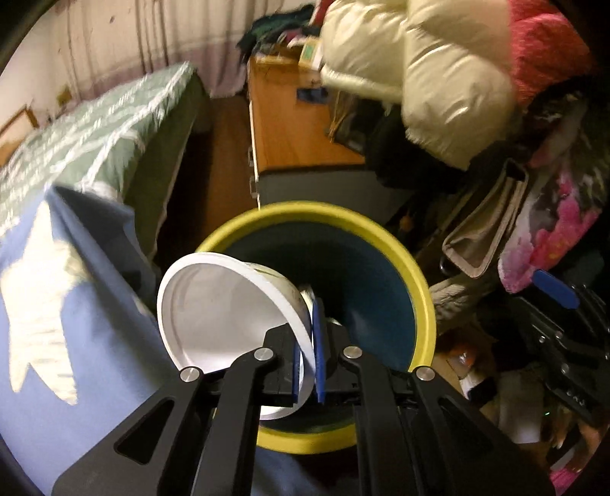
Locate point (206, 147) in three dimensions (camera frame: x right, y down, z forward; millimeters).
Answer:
(-735, -798, 1555)

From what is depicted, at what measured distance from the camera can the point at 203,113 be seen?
1619mm

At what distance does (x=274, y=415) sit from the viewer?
0.102m

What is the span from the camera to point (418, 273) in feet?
0.679

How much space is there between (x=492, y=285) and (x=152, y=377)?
0.422 metres

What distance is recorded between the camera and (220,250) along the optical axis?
0.219 metres

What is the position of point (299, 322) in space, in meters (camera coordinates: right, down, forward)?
(-0.001, 0.028, 0.091)

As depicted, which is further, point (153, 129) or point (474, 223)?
point (153, 129)

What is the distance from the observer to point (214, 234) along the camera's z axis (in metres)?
0.216

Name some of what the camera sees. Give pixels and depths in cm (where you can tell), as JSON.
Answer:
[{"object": "white star", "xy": [41, 305]}, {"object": "white paper bowl", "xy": [225, 312], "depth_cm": 13.3}, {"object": "yellow-rimmed trash bin", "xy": [419, 282], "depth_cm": 20.2}, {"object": "wooden desk", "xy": [289, 126], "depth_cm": 58.9}]

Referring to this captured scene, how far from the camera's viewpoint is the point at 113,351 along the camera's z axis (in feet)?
0.364

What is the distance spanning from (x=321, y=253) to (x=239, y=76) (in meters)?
2.645

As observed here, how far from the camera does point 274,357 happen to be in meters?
0.075

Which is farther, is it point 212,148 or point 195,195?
point 212,148

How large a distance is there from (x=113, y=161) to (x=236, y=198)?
79.7 centimetres

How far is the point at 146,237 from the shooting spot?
678mm

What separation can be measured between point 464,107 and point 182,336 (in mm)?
281

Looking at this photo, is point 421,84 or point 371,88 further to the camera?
point 371,88
